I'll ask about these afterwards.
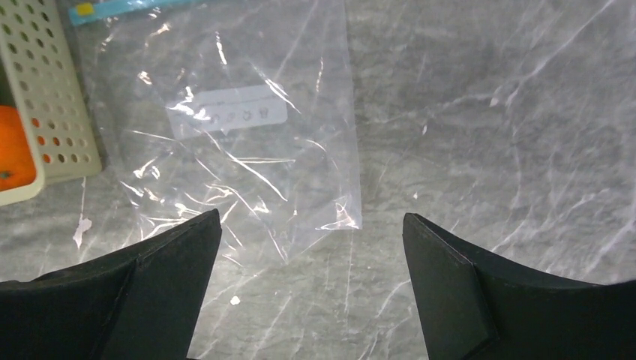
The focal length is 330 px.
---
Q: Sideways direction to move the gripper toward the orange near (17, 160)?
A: left
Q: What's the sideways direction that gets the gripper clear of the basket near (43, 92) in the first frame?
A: right
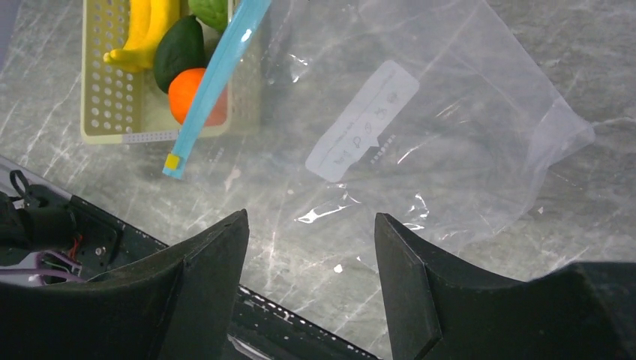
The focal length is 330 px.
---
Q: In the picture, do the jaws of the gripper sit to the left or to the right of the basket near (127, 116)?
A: right
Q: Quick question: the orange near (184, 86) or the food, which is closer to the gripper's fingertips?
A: orange
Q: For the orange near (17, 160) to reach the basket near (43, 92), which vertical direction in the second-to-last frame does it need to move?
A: up
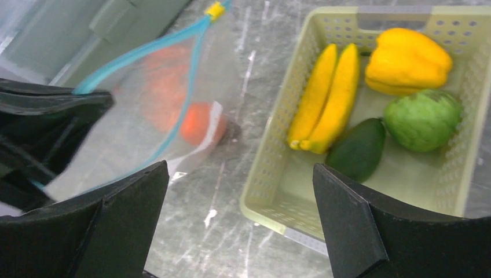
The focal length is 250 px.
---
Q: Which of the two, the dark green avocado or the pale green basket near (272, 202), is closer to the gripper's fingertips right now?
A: dark green avocado
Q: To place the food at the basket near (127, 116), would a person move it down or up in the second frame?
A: down
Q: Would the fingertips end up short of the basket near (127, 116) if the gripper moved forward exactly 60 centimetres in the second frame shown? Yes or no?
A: no
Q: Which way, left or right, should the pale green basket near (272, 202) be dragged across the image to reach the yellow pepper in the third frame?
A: right
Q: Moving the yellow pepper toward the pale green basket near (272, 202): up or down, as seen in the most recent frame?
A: down
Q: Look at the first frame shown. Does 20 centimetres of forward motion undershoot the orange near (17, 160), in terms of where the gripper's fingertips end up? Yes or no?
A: no
